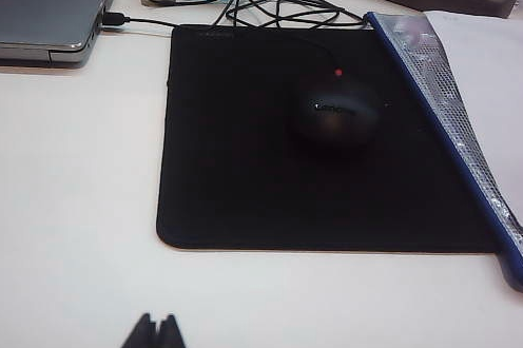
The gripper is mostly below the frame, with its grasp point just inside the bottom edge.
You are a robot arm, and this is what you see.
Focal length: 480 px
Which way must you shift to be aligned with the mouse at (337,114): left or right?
right
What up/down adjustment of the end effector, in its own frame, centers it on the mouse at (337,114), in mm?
64 mm down
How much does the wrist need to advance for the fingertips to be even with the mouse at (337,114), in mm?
roughly 221 mm
